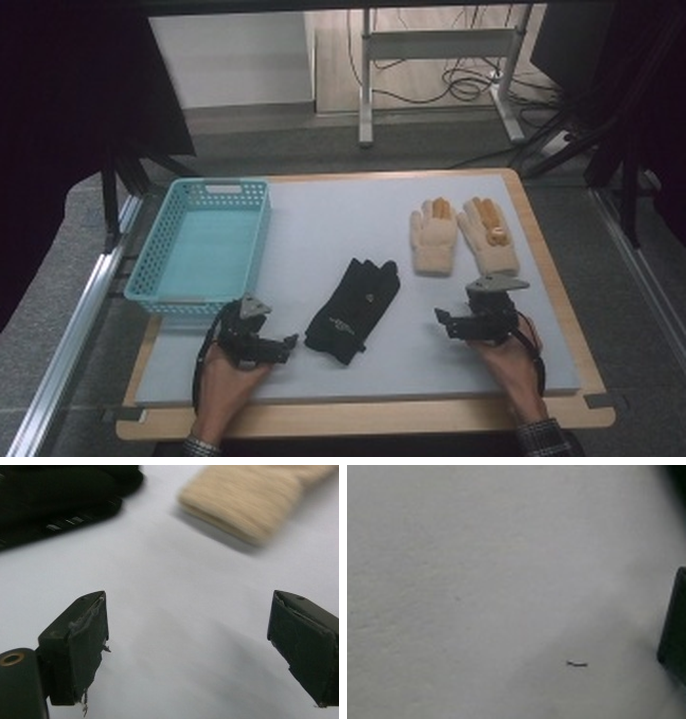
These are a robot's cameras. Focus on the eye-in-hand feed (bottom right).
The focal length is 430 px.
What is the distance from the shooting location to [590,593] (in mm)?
110

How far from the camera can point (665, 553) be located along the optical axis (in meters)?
0.119

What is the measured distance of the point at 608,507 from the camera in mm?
123

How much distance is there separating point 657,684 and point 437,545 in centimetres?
6.1

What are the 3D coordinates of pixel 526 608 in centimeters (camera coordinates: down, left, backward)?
(0.4, -0.2, -10.5)

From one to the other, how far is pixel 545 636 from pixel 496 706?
2.1 centimetres

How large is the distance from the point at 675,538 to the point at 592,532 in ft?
0.072

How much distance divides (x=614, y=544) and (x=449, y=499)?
0.045 metres

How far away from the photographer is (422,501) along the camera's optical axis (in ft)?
0.370

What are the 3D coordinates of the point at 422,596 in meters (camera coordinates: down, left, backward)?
(0.001, 0.023, -0.101)

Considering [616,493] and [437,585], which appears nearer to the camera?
[437,585]

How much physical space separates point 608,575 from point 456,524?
4.1cm

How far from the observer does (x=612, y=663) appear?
0.337 feet

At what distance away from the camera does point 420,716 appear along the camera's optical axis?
8.9 centimetres

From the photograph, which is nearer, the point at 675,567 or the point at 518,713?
the point at 518,713

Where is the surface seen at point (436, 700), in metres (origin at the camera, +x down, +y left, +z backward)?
(0.024, 0.018, -0.091)

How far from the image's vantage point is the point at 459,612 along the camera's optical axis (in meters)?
0.101

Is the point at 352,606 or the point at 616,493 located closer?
the point at 352,606

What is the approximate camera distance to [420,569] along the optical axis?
0.104 m

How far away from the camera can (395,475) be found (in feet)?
0.377

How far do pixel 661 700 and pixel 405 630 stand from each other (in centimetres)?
6.0
